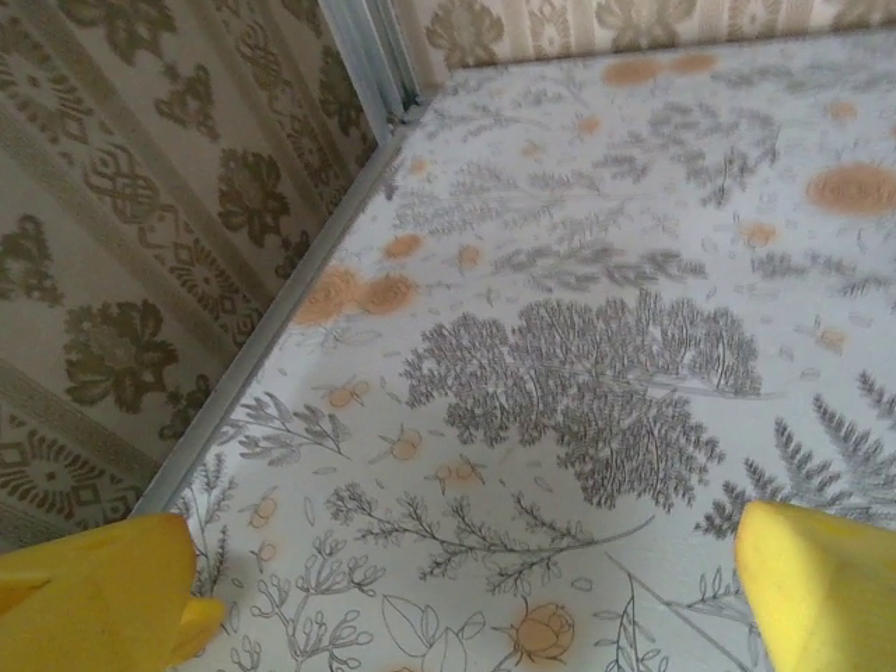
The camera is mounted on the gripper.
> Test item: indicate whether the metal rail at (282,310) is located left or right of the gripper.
left
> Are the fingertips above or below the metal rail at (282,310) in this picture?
below
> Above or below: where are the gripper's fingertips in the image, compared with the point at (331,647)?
above
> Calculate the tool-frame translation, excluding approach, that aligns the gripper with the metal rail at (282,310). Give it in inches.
left by 4.6, down by 2.8
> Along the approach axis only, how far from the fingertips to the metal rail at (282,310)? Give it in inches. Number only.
10.5
